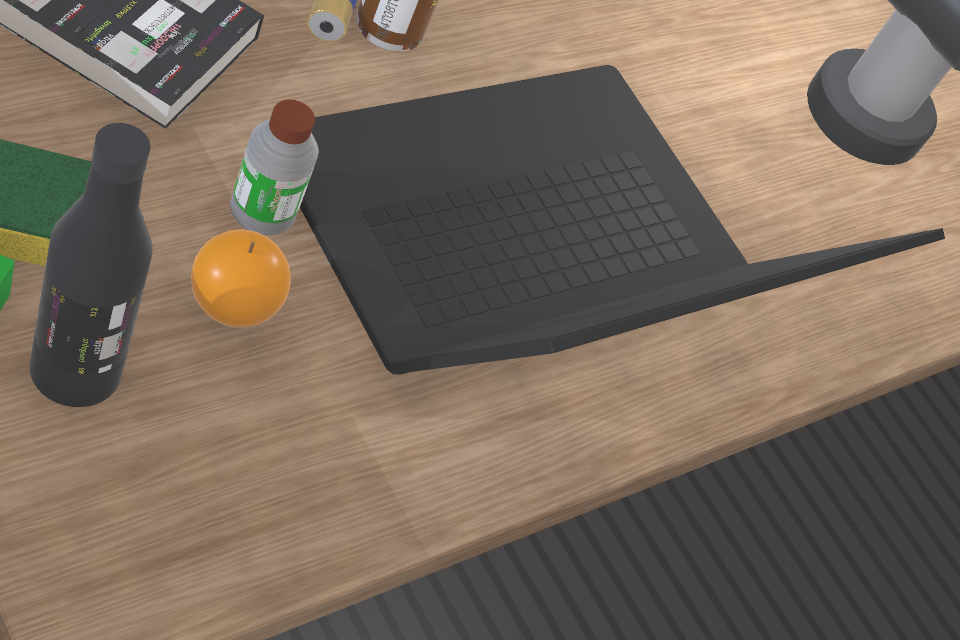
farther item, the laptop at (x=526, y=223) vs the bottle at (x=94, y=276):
the laptop
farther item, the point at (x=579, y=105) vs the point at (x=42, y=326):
the point at (x=579, y=105)
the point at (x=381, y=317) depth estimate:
4 ft
